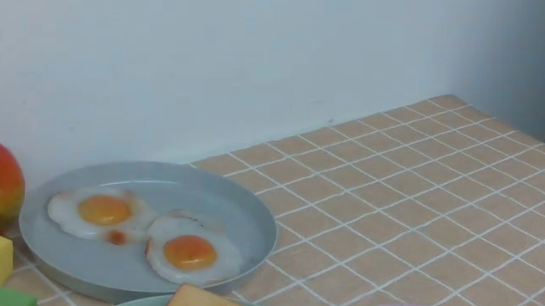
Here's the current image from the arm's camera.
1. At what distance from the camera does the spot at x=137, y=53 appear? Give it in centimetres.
Looks like 63.6 centimetres.
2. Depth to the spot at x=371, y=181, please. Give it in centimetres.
Close to 77.3 centimetres.
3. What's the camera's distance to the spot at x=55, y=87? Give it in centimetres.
Around 59.4 centimetres.
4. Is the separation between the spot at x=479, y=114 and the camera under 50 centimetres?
no
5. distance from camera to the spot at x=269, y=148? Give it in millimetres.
Depth: 807 millimetres.
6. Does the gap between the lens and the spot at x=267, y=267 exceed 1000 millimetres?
no
